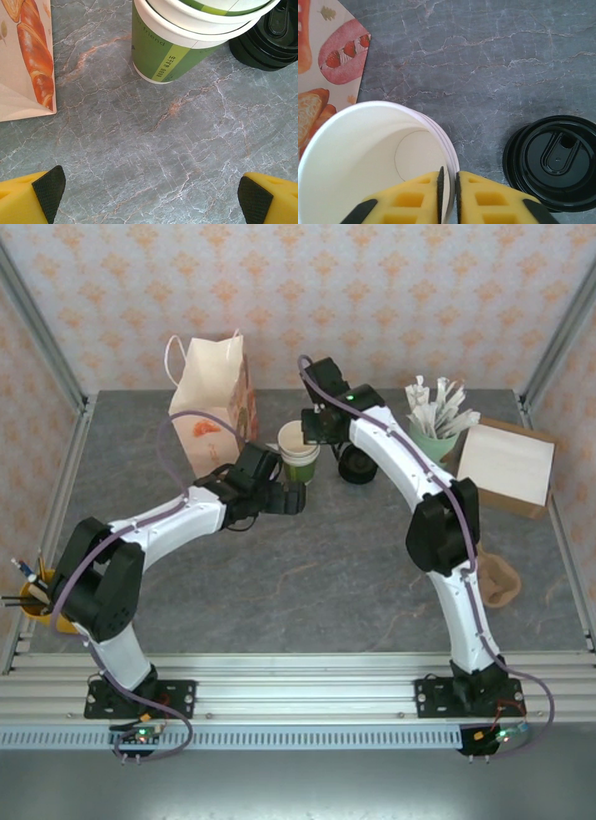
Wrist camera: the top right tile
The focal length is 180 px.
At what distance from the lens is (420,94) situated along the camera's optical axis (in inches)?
9.73

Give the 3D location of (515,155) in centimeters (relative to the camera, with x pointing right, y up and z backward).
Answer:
(6.8, -4.6, -18.3)

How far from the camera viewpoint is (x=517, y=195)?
2.59 inches

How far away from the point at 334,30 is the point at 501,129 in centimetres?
22.6

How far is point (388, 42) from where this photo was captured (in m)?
0.262

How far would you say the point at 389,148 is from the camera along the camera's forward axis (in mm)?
164

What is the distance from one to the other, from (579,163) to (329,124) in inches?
8.73

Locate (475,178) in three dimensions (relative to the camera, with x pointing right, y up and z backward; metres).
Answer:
(0.012, -0.030, -0.080)

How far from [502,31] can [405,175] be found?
0.215m

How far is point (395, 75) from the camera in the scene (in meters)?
0.255

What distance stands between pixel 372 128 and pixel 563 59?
23.8 centimetres

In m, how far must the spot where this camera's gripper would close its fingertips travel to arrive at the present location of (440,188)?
0.014

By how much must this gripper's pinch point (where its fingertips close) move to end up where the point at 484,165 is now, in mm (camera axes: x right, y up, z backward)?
(44, -33, -133)

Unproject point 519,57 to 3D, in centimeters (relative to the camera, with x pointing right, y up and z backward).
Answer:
(9.3, 6.9, -23.8)

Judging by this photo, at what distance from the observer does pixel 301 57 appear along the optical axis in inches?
6.62

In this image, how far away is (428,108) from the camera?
244mm

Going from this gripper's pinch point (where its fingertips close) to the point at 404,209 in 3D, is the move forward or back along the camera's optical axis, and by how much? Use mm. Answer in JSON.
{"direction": "back", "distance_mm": 35}

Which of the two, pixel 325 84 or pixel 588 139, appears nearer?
pixel 588 139

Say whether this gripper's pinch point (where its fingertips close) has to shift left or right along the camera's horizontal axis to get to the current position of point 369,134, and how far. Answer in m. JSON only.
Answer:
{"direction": "left", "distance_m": 0.059}

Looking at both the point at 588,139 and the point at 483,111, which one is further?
the point at 483,111

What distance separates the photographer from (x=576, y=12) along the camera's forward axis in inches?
9.31

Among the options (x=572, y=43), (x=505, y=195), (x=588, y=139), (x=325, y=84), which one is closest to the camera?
(x=505, y=195)

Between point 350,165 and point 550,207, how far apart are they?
18.1 centimetres

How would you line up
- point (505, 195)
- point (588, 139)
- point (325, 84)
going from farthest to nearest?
point (325, 84)
point (588, 139)
point (505, 195)

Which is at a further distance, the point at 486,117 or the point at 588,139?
the point at 486,117

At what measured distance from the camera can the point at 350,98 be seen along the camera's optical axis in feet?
0.796

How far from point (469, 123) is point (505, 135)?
4.7cm
